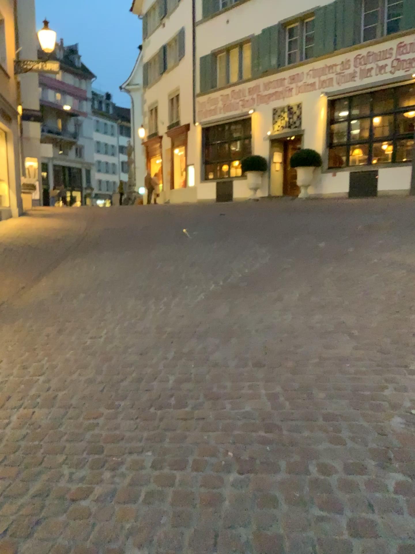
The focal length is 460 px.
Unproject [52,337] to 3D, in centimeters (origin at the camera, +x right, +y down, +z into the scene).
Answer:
(-129, 55, 384)

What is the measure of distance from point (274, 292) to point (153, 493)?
312cm

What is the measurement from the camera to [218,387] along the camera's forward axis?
282 cm

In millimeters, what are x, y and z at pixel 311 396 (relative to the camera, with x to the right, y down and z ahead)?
(601, 718, 2648)

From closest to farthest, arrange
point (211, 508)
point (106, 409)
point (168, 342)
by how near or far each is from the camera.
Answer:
point (211, 508) → point (106, 409) → point (168, 342)

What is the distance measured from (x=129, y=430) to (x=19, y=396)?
0.89 metres

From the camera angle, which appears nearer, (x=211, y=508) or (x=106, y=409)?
(x=211, y=508)

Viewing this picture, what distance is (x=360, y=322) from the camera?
12.5 ft

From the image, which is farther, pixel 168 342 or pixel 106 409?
pixel 168 342

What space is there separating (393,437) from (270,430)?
584 millimetres

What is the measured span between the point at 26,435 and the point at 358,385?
189cm

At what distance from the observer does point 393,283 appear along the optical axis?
4.85m

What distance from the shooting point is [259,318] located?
159 inches

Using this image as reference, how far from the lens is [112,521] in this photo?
173 centimetres

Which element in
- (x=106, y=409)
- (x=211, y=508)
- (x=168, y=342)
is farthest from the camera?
(x=168, y=342)

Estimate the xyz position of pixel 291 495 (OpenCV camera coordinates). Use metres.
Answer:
(0.34, 0.89, 1.82)

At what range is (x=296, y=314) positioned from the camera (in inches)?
161

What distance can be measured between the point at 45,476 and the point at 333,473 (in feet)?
4.10

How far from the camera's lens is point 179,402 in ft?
8.73

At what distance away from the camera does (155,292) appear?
16.3 ft

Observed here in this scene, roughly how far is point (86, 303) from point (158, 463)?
2886mm

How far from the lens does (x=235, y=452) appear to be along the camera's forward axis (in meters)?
2.14
